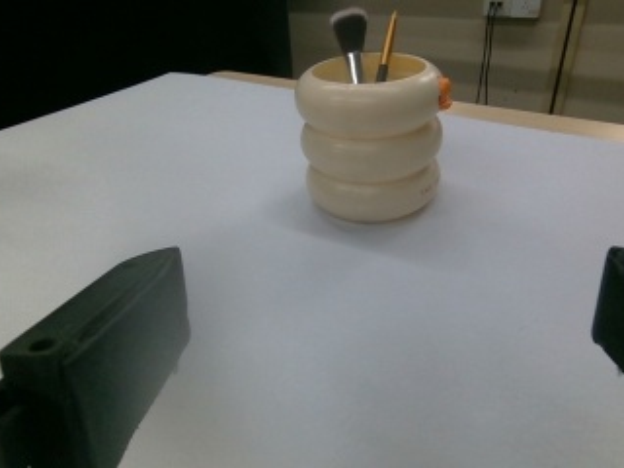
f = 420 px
Need to know if the holder at x=371, y=137 is further from the camera than point x=180, y=443.
[A] No [B] Yes
[B]
Camera-to-point x=250, y=104 range?
[A] 171 mm [B] 546 mm [C] 306 mm [D] 975 mm
[B]
So how far away from us is the brush at x=350, y=34 in this picture?
[A] 183 mm [B] 299 mm
[B]
Depth-wise, point x=39, y=311 or point x=238, y=63: which comes first?
[A] point x=238, y=63 [B] point x=39, y=311
[B]
Calculate the distance from the brush at x=350, y=34 to the holder at x=371, y=137.
[A] 479 mm [B] 91 mm [C] 275 mm [D] 158 mm
[B]
Between point x=385, y=244 and point x=414, y=318, which is further from where the shot was taken?
[A] point x=414, y=318 [B] point x=385, y=244
[B]
Measure point x=408, y=164 to point x=180, y=443, straight line.
[A] 201 mm [B] 418 mm
[A]
